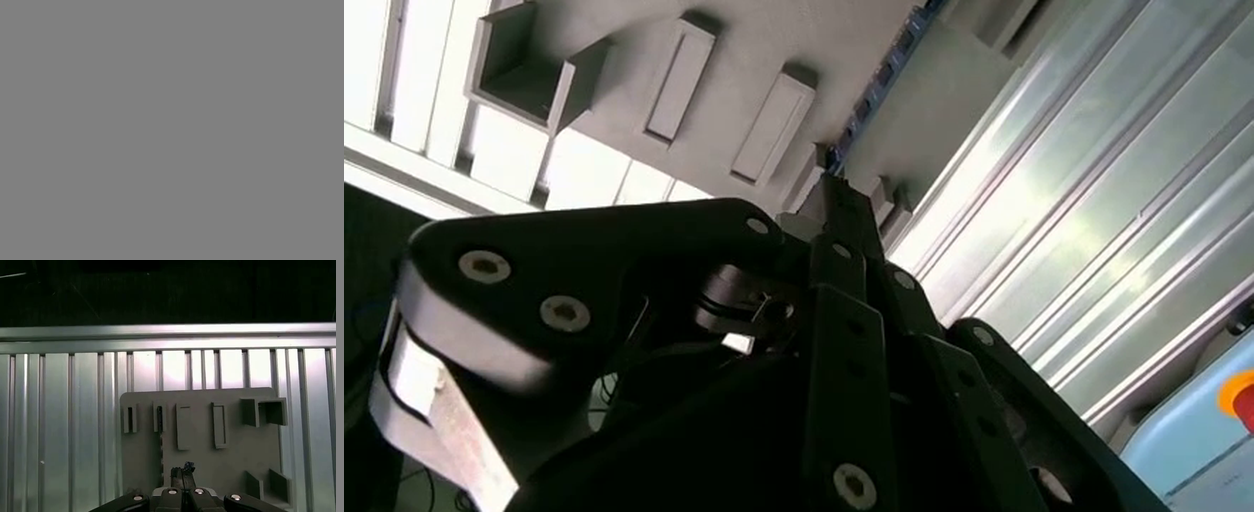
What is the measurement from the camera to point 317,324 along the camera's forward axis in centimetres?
29.0

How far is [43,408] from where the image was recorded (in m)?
0.27

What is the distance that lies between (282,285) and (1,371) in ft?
4.19

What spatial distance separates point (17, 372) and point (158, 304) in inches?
35.82

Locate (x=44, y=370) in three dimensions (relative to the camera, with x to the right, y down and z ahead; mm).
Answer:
(-167, -24, 278)

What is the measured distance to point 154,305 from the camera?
1.07 m

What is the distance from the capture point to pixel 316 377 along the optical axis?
0.943 feet

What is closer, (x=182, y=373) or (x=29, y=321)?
(x=182, y=373)

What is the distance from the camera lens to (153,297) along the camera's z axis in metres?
1.08

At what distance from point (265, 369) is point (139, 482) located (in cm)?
22.7

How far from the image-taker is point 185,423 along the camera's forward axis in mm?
263

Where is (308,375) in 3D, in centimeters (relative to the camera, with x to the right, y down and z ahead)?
(19.5, -1.8, 28.7)

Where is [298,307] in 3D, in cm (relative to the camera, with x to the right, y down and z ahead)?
(68.8, -42.4, 108.4)

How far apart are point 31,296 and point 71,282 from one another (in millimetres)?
218

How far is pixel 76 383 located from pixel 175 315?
2.886 feet

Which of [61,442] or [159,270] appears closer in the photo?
[61,442]

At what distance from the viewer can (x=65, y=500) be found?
0.27 m

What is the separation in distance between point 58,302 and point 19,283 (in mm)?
226

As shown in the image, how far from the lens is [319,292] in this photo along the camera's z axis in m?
1.10

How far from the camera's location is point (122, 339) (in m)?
0.28
